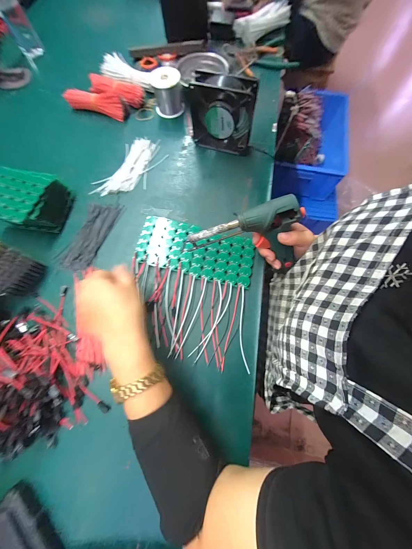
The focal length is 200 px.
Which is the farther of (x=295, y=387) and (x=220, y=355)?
(x=220, y=355)

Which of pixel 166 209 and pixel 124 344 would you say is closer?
pixel 124 344

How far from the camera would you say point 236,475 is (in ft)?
0.679

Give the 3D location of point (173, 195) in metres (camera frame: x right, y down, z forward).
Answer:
(-0.069, -0.166, 0.426)

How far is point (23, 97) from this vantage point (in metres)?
0.537

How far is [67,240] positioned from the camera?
15.45 inches

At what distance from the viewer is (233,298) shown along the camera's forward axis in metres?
0.351

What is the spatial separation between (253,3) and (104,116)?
23.27 inches

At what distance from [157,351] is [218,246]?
0.686 feet

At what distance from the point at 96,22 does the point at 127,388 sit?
39.69 inches

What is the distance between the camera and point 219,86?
13.91 inches

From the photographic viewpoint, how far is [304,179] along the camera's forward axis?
0.905 meters

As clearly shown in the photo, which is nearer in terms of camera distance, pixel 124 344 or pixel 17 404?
pixel 124 344

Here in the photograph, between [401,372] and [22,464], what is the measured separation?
470 millimetres

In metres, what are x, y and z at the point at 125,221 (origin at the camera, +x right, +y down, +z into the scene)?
(-0.162, -0.107, 0.411)

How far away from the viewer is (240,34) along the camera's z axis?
56.8 centimetres

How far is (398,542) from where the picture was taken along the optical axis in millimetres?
102

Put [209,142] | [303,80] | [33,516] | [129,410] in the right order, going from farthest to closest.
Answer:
[303,80]
[209,142]
[33,516]
[129,410]

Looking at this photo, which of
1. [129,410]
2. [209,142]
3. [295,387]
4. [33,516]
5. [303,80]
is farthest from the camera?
[303,80]

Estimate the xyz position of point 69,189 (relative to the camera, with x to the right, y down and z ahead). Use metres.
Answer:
(-0.289, -0.179, 0.429)

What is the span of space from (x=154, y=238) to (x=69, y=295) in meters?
0.183

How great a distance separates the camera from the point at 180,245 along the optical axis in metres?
0.380

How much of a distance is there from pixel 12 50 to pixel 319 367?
116.4 cm
